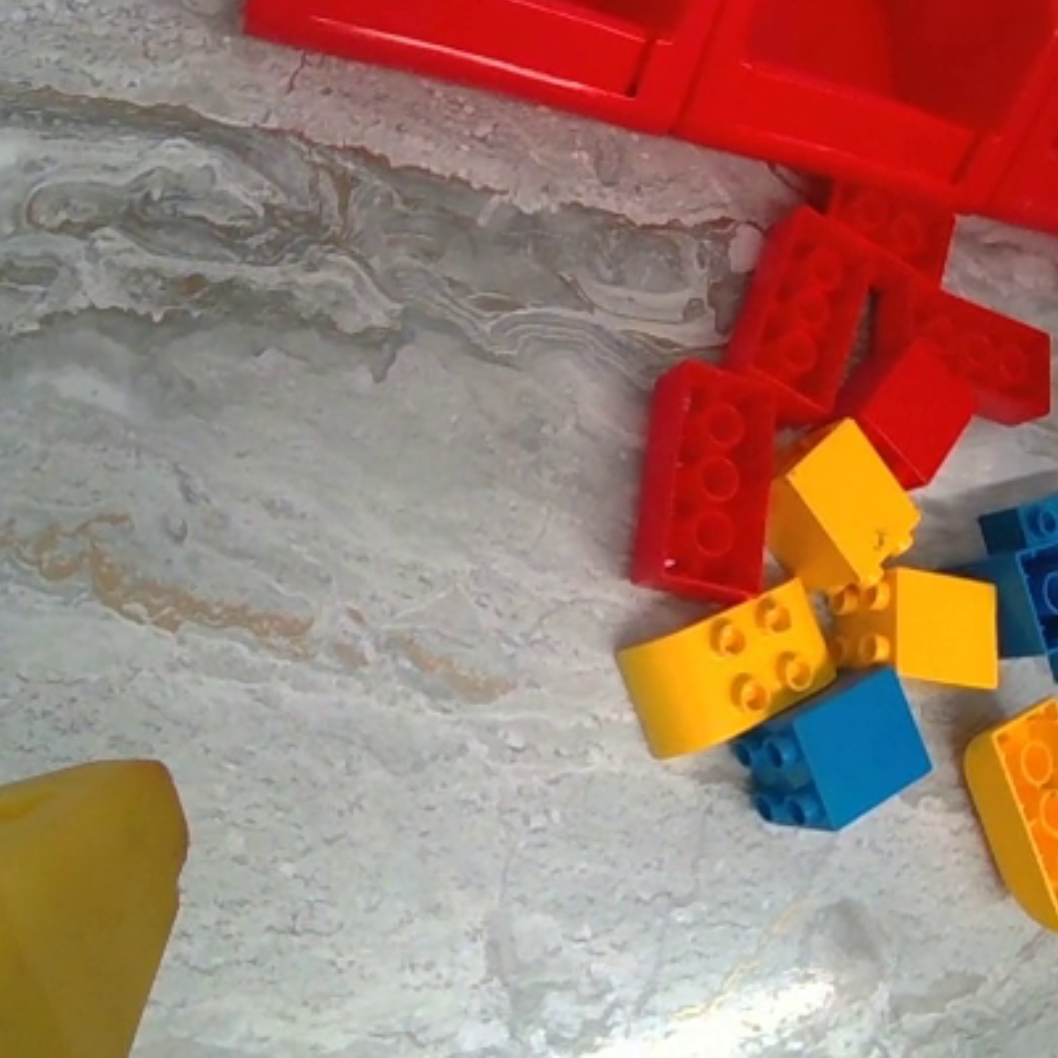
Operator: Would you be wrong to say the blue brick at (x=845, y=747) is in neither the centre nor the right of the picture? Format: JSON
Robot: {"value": "yes"}
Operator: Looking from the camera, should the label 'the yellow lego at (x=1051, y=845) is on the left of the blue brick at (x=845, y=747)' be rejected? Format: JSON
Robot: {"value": "yes"}
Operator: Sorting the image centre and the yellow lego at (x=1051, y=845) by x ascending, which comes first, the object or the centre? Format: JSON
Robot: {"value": "the centre"}
